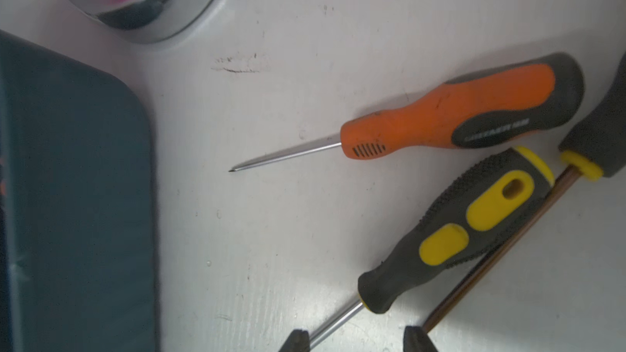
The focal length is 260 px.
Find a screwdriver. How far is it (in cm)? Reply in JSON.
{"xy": [494, 105], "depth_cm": 8.7}
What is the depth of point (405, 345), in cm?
8.1
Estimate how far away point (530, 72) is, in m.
0.09
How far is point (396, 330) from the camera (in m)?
0.12
